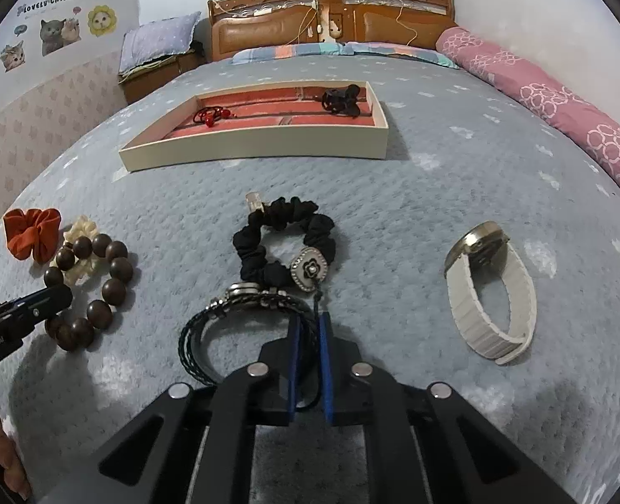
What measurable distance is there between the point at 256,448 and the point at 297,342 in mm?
53

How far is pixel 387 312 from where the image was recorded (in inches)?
5.14

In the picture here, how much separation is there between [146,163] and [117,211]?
0.278 ft

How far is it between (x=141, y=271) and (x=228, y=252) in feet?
0.230

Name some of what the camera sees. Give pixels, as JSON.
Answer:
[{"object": "braided bracelet", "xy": [207, 334]}]

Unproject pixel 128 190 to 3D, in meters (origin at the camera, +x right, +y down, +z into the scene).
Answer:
(-0.214, -0.073, 0.242)

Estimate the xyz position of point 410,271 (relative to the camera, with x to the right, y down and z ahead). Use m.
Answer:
(0.061, 0.012, 0.147)

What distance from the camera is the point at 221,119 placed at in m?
0.355

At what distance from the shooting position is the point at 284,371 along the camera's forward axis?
8.1 centimetres

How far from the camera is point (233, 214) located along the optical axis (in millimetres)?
192

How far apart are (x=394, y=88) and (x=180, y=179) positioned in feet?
1.639

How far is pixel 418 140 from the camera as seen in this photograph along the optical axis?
0.269 meters

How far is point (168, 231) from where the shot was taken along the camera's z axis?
185 mm

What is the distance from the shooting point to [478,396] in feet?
0.293

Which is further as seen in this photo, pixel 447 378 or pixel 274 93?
pixel 274 93

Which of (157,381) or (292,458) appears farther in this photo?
(157,381)

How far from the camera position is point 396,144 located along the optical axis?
26.2 cm

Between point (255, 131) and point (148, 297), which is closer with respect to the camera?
point (148, 297)
